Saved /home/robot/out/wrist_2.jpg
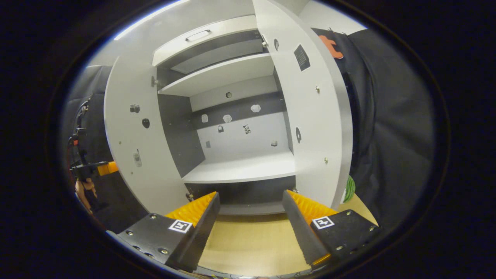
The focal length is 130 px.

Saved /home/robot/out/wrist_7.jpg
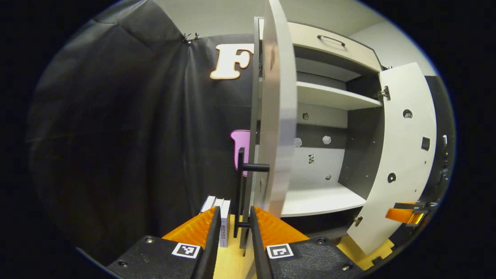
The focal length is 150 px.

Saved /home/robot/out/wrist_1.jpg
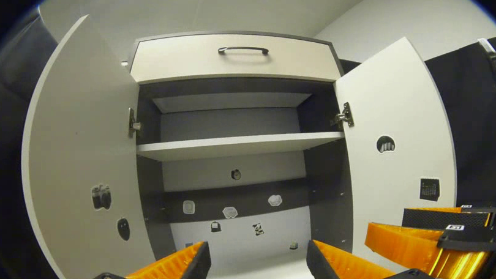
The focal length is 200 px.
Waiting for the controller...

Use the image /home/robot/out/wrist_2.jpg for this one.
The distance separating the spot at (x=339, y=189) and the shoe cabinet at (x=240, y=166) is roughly 410mm.
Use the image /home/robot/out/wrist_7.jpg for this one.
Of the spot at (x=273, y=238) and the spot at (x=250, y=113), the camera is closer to the spot at (x=273, y=238).
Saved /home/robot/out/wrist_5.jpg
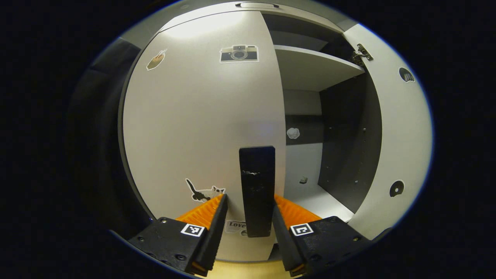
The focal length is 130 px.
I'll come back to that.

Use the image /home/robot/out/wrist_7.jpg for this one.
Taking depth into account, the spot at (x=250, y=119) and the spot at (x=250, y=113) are 40mm apart.
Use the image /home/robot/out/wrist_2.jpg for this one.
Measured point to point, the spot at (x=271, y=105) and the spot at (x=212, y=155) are 420mm apart.
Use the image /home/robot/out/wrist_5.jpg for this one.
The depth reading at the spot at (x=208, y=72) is 121mm.
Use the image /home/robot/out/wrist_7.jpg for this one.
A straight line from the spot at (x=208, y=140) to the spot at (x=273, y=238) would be 760mm long.
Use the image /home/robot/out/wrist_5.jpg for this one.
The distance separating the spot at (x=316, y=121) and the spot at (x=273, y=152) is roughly 400mm.
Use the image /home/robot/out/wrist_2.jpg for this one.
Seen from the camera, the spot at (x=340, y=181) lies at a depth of 92mm.
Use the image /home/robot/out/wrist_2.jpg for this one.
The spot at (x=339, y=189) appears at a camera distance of 95mm.
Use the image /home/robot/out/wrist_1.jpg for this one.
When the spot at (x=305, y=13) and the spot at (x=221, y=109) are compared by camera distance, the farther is the spot at (x=305, y=13).
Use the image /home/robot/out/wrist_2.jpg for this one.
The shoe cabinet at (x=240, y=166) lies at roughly 481mm from the camera.
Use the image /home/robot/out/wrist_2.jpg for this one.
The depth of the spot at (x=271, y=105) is 539mm.
